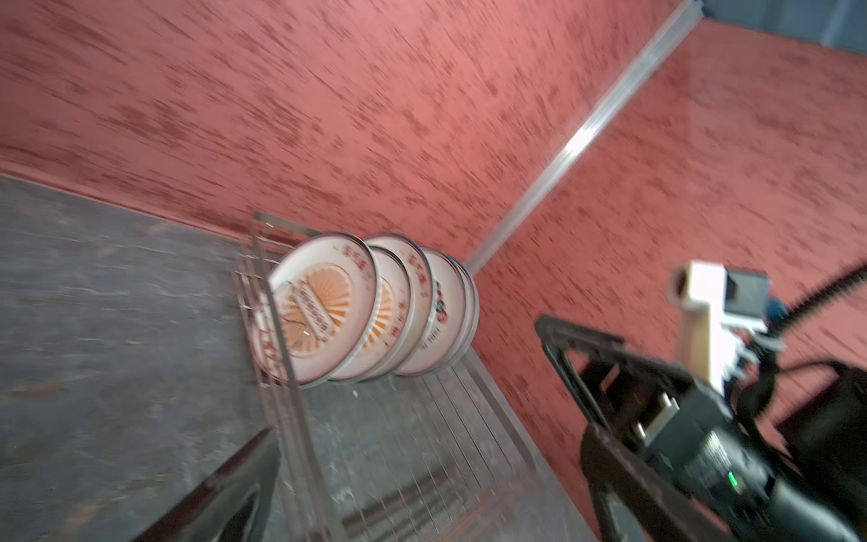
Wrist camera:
Shift needed to aim at the dish rack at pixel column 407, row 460, excluding any forward motion? Answer: 2.7 cm left and 32.0 cm down should do it.
Distance of the dish rack from the lens? Answer: Roughly 42.0 cm.
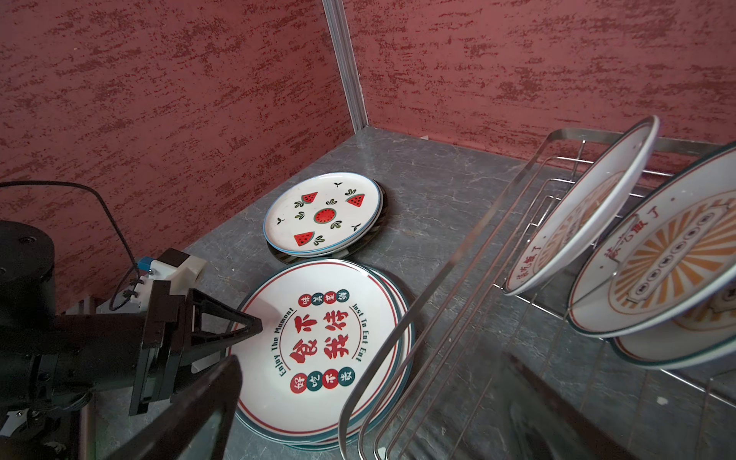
Shift needed to aim at the plate at pixel column 617, row 163, excluding any forward motion? Answer: 23.2 cm right and 2.8 cm up should do it.
Distance of the plate at pixel column 617, row 163 from the lens? Answer: Roughly 23.3 cm.
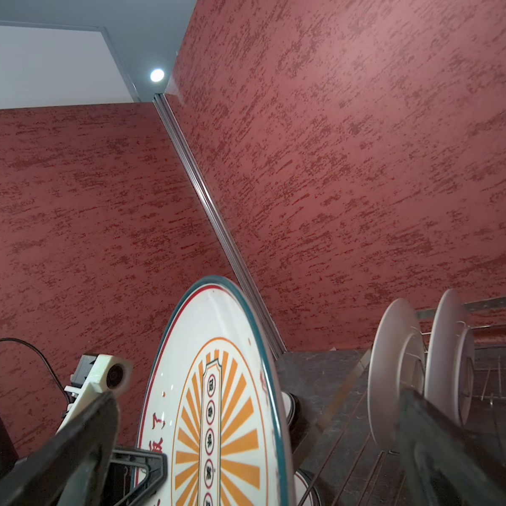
Distance of the plate at pixel column 397, row 355 from the lens? Answer: Roughly 33.8 cm.
